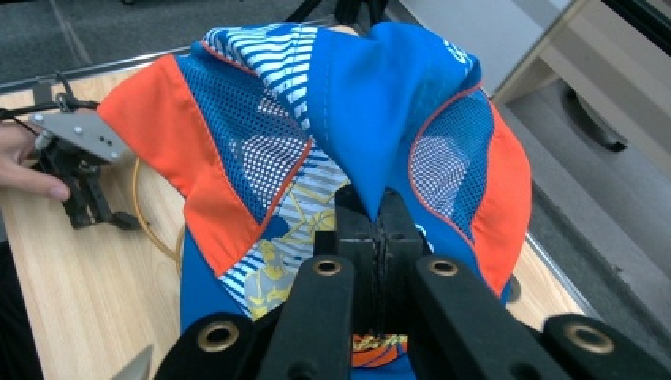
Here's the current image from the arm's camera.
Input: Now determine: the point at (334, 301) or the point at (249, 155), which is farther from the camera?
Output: point at (249, 155)
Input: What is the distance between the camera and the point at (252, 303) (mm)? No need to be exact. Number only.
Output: 129
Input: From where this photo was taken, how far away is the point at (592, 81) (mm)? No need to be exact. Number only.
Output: 1188
